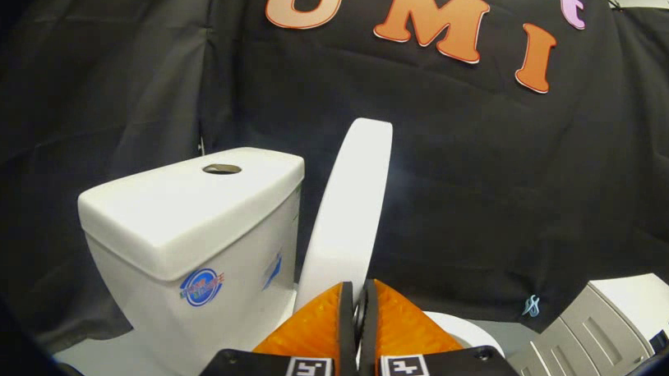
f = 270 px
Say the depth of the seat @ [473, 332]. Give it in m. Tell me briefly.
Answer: About 0.455 metres from the camera.
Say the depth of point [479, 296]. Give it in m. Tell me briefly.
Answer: About 1.034 metres from the camera.
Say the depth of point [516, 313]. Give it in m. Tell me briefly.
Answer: About 1.030 metres from the camera.
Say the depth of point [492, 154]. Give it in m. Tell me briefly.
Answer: About 0.852 metres from the camera.
